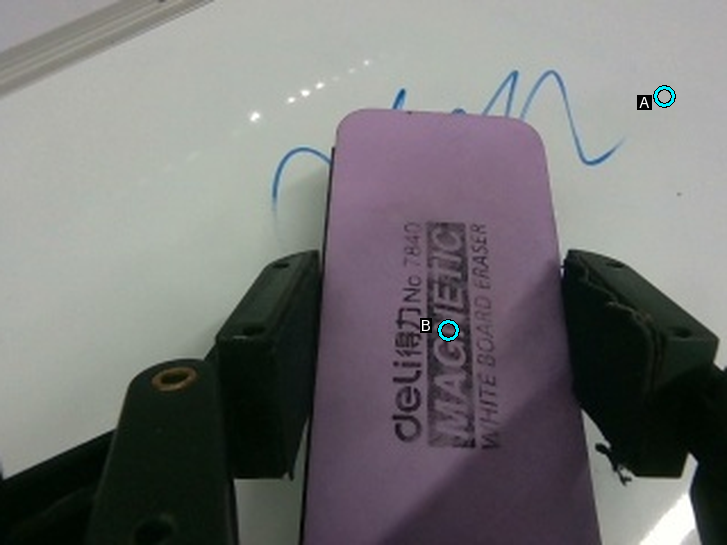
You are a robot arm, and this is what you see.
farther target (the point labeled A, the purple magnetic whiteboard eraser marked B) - the point labeled A
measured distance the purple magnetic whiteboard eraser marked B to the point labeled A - 13.5 cm
